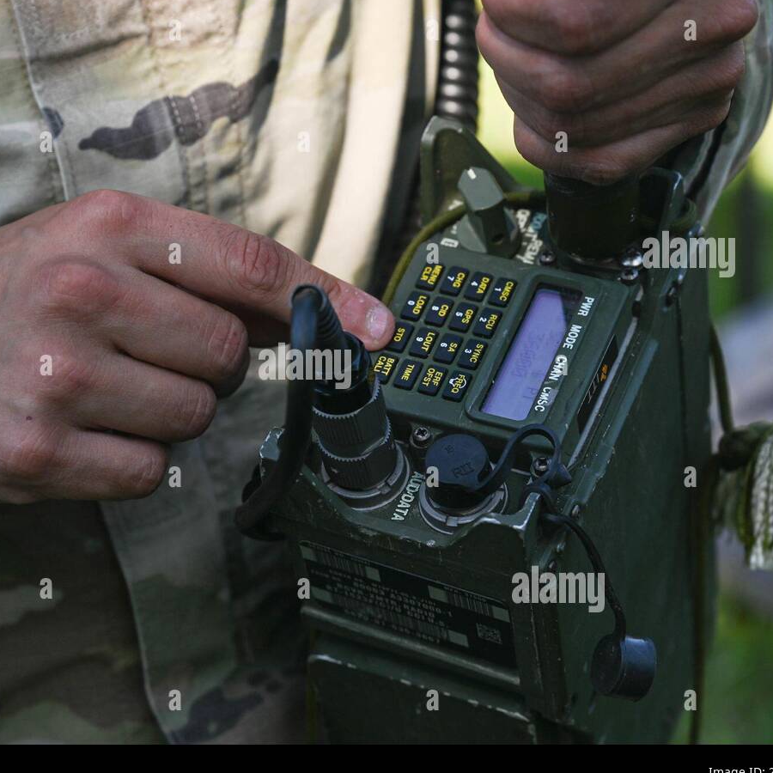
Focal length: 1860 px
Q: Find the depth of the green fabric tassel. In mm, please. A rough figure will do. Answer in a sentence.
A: Looking through the camera, the green fabric tassel is about 735 mm away.
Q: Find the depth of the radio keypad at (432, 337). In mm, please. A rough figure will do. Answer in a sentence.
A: Looking through the camera, the radio keypad at (432, 337) is about 651 mm away.
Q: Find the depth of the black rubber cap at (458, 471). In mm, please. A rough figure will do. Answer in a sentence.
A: Looking through the camera, the black rubber cap at (458, 471) is about 605 mm away.
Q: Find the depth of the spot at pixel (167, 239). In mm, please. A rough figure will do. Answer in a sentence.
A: Looking through the camera, the spot at pixel (167, 239) is about 640 mm away.
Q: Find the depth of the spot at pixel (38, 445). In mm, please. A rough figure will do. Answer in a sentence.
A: Looking through the camera, the spot at pixel (38, 445) is about 629 mm away.
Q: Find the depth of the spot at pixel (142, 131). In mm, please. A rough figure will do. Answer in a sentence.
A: Looking through the camera, the spot at pixel (142, 131) is about 703 mm away.
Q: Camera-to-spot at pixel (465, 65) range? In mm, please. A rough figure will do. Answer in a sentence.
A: In this image, the depth of the spot at pixel (465, 65) is roughly 773 mm.
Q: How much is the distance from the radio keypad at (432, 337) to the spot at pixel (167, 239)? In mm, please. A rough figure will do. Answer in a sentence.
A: The spot at pixel (167, 239) lies at a distance from the radio keypad at (432, 337) of about 99 mm.
